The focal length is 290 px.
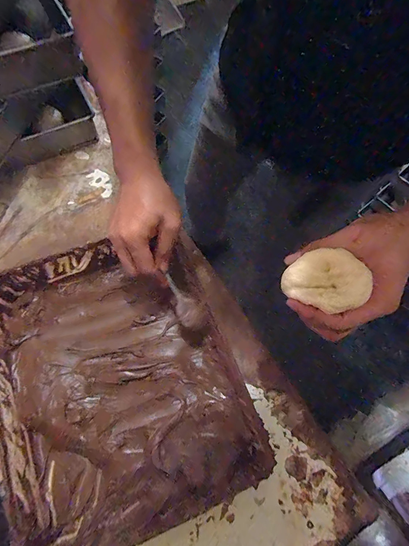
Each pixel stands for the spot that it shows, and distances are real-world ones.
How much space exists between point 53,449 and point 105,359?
12.6 cm

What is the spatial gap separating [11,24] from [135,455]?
0.633m

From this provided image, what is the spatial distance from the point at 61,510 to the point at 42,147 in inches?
22.71

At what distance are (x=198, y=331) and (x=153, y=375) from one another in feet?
0.280

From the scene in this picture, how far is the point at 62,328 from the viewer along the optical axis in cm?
40.4

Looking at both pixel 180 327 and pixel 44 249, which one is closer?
pixel 180 327

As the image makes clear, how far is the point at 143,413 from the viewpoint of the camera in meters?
0.356

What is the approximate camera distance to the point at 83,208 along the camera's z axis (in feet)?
1.730

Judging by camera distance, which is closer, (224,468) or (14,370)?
(224,468)

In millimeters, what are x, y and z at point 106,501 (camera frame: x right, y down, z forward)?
(-119, 277, 331)

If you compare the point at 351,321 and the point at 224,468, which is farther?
the point at 224,468

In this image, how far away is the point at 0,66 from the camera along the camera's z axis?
16.97 inches

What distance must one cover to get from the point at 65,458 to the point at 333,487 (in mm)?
339

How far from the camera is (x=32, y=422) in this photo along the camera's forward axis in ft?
1.138

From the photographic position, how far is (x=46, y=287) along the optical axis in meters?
0.441

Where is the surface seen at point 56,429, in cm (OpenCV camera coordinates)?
(-18.6, 19.6, 34.6)

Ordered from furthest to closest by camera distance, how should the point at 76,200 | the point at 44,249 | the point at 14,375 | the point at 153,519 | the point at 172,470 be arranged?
the point at 76,200
the point at 44,249
the point at 14,375
the point at 172,470
the point at 153,519

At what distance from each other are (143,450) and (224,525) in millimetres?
131

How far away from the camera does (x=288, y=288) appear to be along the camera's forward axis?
268mm

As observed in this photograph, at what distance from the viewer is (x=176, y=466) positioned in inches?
12.87

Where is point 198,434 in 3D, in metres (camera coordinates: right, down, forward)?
(-0.007, 0.198, 0.344)

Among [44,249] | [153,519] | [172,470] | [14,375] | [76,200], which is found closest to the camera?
[153,519]

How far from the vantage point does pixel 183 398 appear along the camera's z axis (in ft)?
1.196
